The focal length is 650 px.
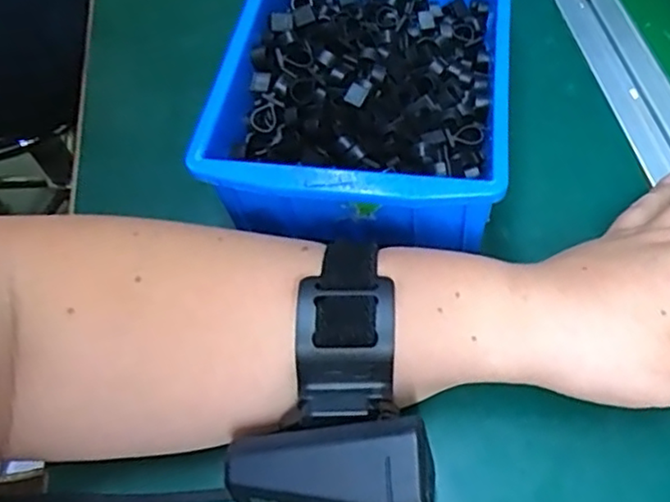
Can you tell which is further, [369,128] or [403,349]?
[369,128]

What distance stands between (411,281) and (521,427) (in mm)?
80

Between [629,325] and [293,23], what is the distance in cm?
22.7

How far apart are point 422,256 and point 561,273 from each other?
57mm

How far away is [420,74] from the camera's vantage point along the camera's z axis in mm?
334

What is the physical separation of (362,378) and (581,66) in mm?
255

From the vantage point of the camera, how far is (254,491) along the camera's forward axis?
23.3 centimetres

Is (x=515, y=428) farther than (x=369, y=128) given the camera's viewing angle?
No

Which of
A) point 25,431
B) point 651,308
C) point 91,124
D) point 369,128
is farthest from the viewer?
point 91,124

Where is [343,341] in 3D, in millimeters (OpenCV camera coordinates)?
(5, 32, 236)

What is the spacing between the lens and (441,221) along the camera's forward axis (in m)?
0.287

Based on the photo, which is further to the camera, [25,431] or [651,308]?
[25,431]

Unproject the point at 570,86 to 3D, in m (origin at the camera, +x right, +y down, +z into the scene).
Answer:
(0.142, -0.099, 0.369)

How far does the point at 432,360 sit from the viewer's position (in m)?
0.243

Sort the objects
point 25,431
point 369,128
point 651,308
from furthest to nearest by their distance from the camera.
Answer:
point 369,128 → point 25,431 → point 651,308

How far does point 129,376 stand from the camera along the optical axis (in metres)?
0.247

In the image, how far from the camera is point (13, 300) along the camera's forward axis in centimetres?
24.5

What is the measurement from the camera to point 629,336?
0.744 feet

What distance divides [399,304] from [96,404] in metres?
0.112

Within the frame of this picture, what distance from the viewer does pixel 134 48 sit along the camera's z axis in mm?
437

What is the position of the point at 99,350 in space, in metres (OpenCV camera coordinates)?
(-0.079, 0.034, 0.246)

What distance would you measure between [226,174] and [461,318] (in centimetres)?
11.3

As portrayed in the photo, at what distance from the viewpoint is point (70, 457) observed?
0.886ft
